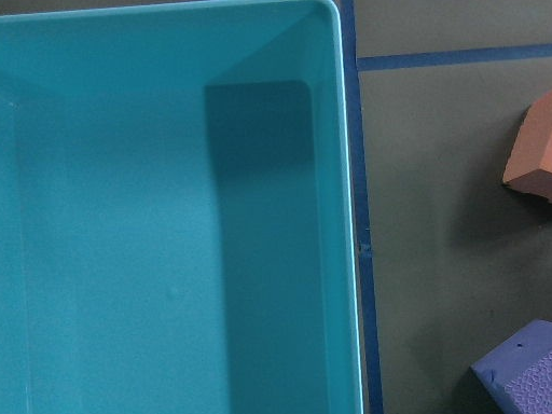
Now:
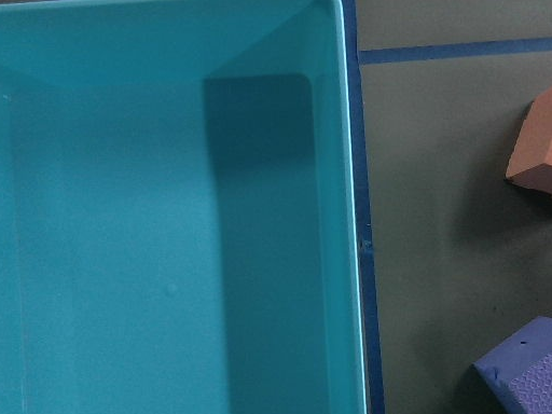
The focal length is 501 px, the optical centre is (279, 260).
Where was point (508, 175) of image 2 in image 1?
[505, 179]
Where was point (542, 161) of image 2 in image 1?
[538, 166]
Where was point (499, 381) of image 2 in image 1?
[496, 383]
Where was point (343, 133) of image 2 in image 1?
[340, 140]
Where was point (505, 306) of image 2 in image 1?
[502, 309]
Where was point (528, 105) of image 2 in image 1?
[525, 111]
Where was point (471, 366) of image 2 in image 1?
[469, 368]
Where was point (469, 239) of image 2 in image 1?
[466, 243]
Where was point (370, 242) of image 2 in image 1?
[369, 245]
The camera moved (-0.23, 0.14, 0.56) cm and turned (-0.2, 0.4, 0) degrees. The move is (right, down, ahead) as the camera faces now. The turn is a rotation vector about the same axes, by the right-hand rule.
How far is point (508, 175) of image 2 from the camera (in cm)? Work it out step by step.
In image 1: (505, 179)
Lens distortion: small
Corrected for the turn = (505, 179) rotated by (0.2, -0.4, 0) degrees = (501, 177)
Disparity in x = 501 - 508 = -7 px, too small to triangulate
Estimated depth ≈ 35.4 cm
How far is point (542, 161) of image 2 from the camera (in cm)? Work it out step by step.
In image 1: (538, 166)
Lens distortion: small
Corrected for the turn = (538, 166) rotated by (0.2, -0.4, 0) degrees = (534, 165)
Disparity in x = 534 - 542 = -8 px, too small to triangulate
Estimated depth ≈ 30.5 cm
